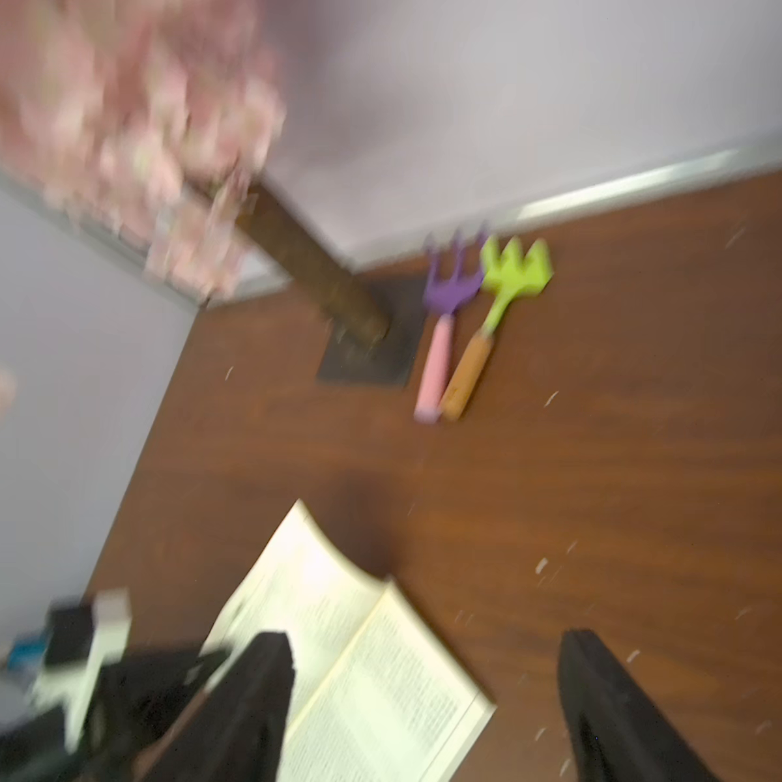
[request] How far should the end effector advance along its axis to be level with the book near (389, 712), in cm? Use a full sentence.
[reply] The approach depth from the fingertips to the book near (389, 712) is about 14.6 cm.
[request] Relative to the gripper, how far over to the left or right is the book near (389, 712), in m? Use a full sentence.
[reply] Laterally, the book near (389, 712) lies away from the gripper tips by 0.015 m left.
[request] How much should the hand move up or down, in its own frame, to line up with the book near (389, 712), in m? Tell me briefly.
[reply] It's 0.284 m down in the gripper's frame.
